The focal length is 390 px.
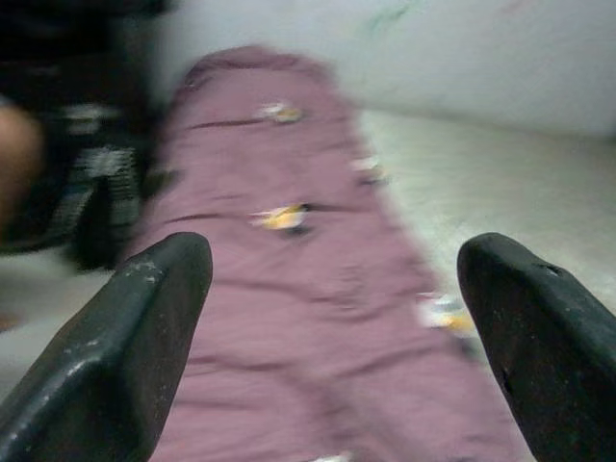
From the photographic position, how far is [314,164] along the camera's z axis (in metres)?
0.91

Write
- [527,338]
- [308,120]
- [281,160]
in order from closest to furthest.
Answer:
[527,338]
[281,160]
[308,120]

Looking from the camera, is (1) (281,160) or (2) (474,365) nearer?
(2) (474,365)

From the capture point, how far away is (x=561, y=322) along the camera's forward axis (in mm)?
64

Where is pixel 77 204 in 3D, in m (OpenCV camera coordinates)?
(-0.576, -0.066, 0.968)

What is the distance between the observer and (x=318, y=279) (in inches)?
23.82

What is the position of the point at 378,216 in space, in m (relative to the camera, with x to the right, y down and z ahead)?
(0.133, -0.030, 0.782)

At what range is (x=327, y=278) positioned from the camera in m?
0.61

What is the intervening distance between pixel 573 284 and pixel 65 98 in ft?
3.65

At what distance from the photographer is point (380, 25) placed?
128.6 centimetres

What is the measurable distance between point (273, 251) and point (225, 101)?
1.880 ft

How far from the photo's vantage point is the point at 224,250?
0.63 m

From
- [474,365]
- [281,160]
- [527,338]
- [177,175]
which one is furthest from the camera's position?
[281,160]

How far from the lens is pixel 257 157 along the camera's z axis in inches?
35.17

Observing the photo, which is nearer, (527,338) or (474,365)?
(527,338)

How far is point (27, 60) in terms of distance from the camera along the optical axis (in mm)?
867

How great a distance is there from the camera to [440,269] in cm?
72.4

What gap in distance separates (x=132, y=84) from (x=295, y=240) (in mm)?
646

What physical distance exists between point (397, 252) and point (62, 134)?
33.92 inches

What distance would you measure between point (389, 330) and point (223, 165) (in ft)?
1.67

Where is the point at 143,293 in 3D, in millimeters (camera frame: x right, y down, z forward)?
(-29, 11, 67)

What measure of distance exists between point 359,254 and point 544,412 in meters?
0.60

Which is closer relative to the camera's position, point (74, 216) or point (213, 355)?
point (213, 355)
